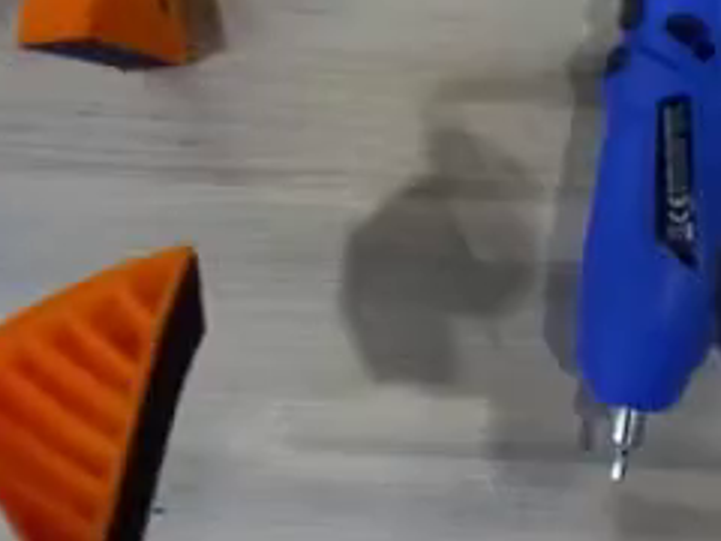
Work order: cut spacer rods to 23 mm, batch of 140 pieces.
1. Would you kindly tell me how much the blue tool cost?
I'm sorry, but the price of the blue tool can't be told from the photo.
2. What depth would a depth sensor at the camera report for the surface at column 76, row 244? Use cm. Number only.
39.0
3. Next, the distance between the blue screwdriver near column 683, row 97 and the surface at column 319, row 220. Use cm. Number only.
12.9
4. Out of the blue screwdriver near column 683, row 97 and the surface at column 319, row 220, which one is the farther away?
surface at column 319, row 220
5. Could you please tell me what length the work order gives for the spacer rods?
The work order gives a length of 23 mm for the spacer rods.
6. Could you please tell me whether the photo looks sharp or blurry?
The photo looks rather blurry, with soft edges and little fine detail.
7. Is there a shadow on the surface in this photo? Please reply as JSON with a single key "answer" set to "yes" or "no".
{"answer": "yes"}
